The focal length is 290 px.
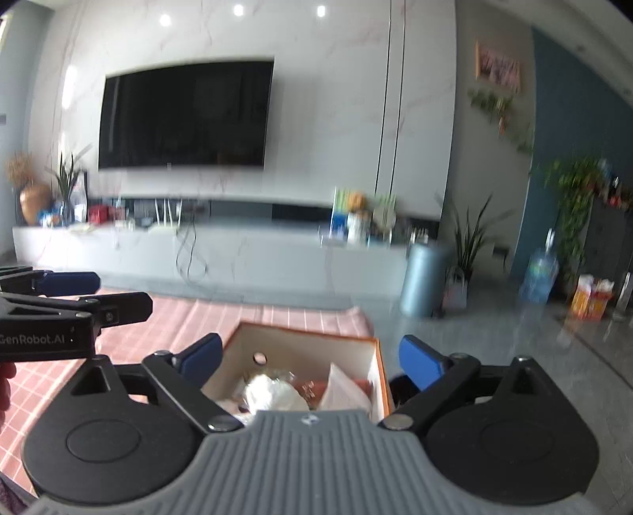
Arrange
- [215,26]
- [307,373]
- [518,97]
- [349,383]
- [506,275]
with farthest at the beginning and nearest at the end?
[506,275]
[518,97]
[215,26]
[307,373]
[349,383]

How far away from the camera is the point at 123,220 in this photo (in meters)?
1.808

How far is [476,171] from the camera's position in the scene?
5.927 feet

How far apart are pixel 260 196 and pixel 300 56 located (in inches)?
37.90

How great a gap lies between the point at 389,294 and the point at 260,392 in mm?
1595

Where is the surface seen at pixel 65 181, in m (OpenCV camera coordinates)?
(-1.813, -0.622, 1.543)

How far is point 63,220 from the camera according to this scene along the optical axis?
159.5 cm

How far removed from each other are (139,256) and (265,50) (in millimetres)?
1535

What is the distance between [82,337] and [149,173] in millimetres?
2032

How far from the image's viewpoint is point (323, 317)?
2.280 feet

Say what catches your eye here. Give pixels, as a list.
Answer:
- flat clear mesh-patterned bag (344, 390)

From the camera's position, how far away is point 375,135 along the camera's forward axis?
5.622 ft

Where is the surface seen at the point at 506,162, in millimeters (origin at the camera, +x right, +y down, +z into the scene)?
(1455, -779, 1774)

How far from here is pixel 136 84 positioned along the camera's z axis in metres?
1.417

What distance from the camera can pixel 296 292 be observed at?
176.8 centimetres

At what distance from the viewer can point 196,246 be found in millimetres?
1649

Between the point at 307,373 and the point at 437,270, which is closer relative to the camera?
the point at 307,373

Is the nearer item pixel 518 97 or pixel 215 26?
pixel 215 26
